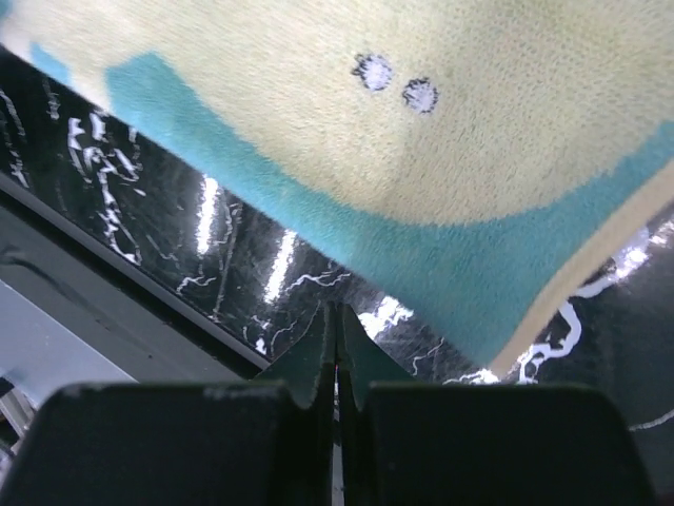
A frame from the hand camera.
the surface at column 434, row 20 depth (cm): 9.6
camera range gap the surface at column 191, row 221 over the surface at column 472, row 275 (cm): 9.3
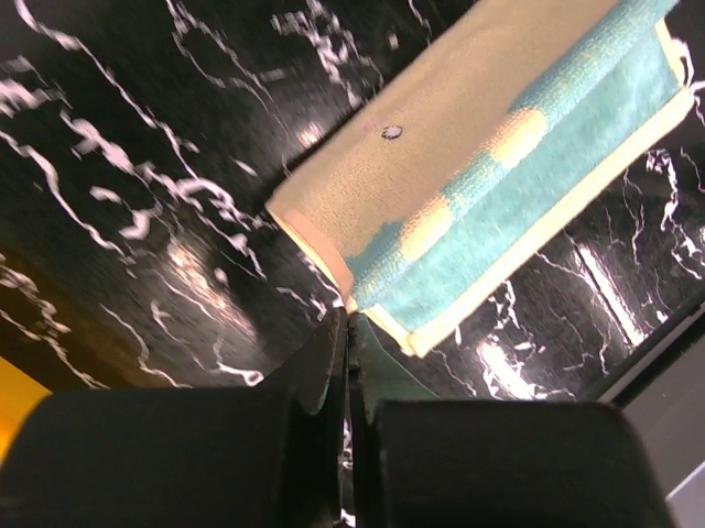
the surface at column 425, row 96 depth (cm): 20.9
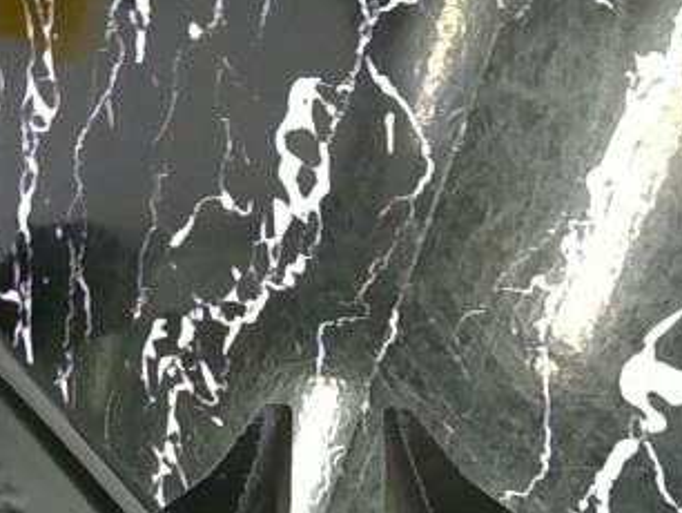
the surface at column 609, row 123 depth (cm): 20.3
